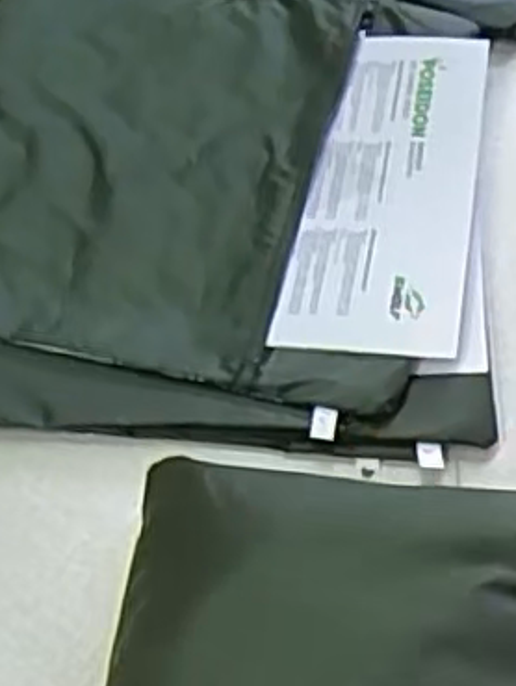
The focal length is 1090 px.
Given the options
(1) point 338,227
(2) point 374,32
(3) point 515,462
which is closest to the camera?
(3) point 515,462

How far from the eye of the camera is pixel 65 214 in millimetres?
576

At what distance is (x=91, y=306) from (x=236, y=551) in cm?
17.1

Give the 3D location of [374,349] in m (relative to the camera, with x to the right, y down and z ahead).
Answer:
(0.054, 0.002, 0.509)

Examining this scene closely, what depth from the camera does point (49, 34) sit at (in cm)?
62.9

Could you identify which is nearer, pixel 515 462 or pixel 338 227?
pixel 515 462

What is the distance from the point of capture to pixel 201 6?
655mm

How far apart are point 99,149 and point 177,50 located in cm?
8.7

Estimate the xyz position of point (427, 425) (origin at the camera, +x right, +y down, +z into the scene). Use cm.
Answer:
(7.6, 3.6, 49.2)

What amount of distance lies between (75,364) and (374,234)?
0.16 metres

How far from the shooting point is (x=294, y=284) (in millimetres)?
536

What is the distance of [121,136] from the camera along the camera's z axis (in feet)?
1.94

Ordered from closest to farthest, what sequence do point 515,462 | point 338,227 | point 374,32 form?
point 515,462, point 338,227, point 374,32

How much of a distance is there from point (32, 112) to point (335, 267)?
202 millimetres

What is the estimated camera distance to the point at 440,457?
0.49 m

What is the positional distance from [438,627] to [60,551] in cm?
17.5

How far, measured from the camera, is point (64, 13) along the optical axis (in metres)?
0.64

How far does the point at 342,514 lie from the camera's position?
0.42 metres

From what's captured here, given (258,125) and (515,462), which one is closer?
(515,462)

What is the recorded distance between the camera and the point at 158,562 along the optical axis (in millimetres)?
430

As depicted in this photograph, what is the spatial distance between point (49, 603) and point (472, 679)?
0.603 ft

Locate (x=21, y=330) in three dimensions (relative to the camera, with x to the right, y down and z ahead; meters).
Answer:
(-0.115, -0.007, 0.537)
